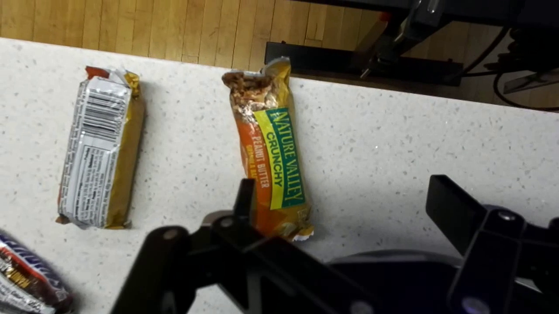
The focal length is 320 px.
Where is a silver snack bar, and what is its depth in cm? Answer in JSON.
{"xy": [94, 161], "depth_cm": 21.5}
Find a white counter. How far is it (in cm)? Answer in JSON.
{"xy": [183, 139], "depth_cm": 23.8}
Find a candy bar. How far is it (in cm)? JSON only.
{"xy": [26, 277], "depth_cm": 23.3}
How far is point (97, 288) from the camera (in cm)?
25.1
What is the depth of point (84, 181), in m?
0.217
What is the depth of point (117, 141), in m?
0.215
